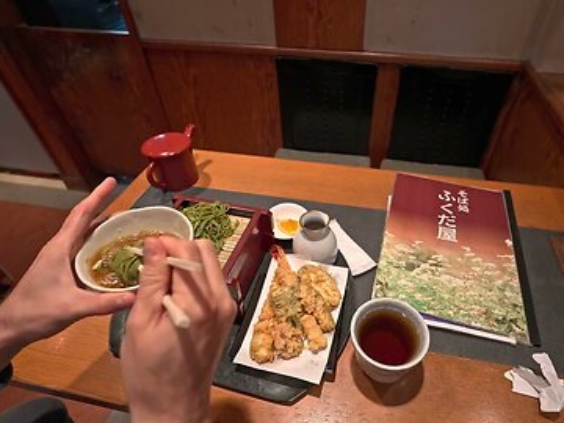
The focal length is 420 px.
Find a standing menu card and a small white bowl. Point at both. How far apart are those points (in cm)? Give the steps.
Standing menu card: at (456, 259), depth ≈ 53.2 cm
Small white bowl: at (124, 229), depth ≈ 48.0 cm
Difference across the image ≈ 40.3 cm
Depth difference = 53.2 − 48.0 = 5.2 cm
Straight-line distance = √(difference across the image² + depth difference²) = √(40.3² + 5.2²) = 40.6 cm
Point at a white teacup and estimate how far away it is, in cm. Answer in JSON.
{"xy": [389, 339], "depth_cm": 43.6}
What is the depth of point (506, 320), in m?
0.47
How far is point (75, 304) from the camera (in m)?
0.38
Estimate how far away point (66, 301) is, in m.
0.38
